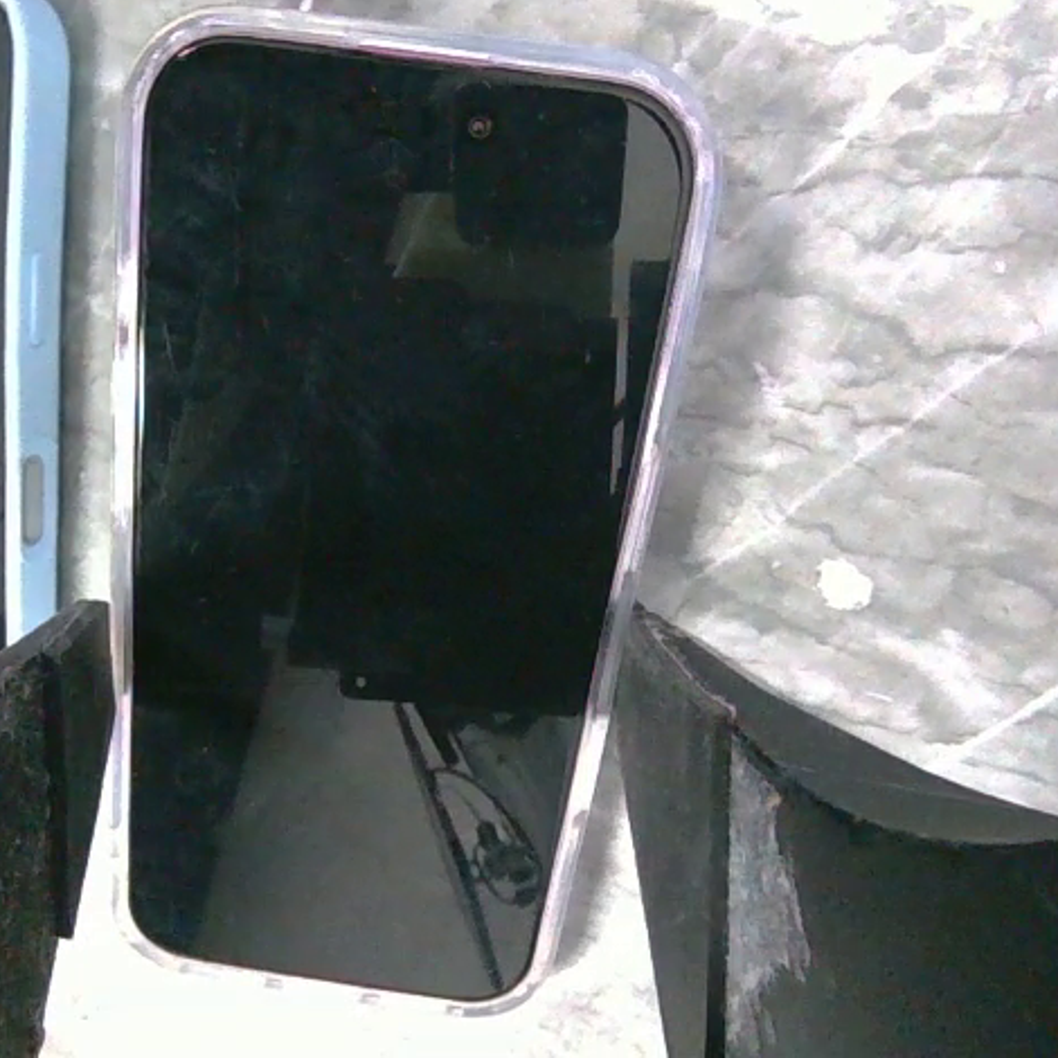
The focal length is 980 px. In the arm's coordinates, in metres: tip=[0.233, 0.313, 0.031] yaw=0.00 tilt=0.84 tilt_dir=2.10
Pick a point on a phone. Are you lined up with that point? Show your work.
Phone: pixel (422, 201)
Where the gripper would land if it went straight down: (378, 635)
Error right in the image ~ 0.014 m
Error up in the image ~ 0.061 m
Image right, in the arm's axes = (cos(yaw), sin(yaw)) = (cos(0.00), sin(0.00)) = (1.000, 0.000)
Image up, in the arm's axes = (-sin(yaw), cos(yaw)) = (0.000, 1.000)
Move = error right * image right + error up * image up = 0.014 * (1.000, 0.000) + 0.061 * (0.000, 1.000) = (0.014, 0.061) m
Target = tip + move = (0.233, 0.313) + (0.014, 0.061) = (0.247, 0.374) m
Length of the move = sqrt(0.014**2 + 0.061**2) = 0.063 m
Lined up (within 0.02 m)? 0.063 >= 0.02, so no
